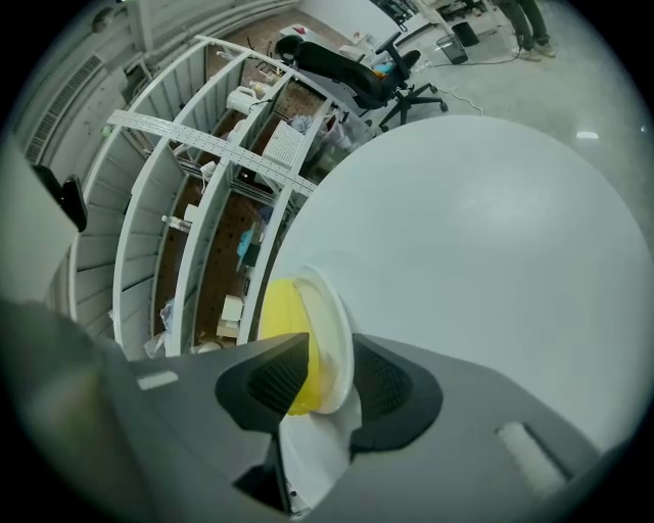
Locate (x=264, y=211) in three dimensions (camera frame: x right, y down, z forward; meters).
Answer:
(-0.435, -0.310, 0.973)

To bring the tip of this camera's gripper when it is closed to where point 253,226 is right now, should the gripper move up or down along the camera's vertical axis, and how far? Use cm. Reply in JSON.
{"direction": "up", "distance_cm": 26.6}

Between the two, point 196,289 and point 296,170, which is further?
point 196,289

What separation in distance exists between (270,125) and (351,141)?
0.943 meters

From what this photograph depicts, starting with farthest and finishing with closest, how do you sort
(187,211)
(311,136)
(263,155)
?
1. (311,136)
2. (263,155)
3. (187,211)

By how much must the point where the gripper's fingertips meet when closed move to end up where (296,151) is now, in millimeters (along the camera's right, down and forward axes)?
(-214, -786, 827)

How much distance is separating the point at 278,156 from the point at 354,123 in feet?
2.756

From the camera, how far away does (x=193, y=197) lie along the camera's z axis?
1.070 meters

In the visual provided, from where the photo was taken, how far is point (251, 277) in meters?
0.928

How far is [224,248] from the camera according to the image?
1273mm

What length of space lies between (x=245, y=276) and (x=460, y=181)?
1221mm

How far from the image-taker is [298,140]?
3.061ft

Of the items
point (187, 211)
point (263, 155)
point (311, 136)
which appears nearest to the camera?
point (187, 211)

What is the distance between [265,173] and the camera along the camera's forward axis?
2.716 feet

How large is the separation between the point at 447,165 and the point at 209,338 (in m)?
1.323

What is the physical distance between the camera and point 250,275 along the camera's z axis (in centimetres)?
96.0

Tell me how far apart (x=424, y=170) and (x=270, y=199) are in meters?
1.484

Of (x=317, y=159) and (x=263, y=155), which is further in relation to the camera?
(x=317, y=159)

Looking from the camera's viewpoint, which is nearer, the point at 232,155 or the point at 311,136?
the point at 232,155

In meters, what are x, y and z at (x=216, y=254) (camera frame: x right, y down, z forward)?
(-1.032, -0.030, 1.236)

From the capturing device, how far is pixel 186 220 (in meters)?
0.665

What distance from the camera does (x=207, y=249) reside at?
1.149 m

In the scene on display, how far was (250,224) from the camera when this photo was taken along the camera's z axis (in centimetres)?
138.4

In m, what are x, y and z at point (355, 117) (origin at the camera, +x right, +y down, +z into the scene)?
(0.240, -1.292, 1.129)

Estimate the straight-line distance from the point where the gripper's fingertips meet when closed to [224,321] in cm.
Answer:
108.1

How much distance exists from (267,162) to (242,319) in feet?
3.284
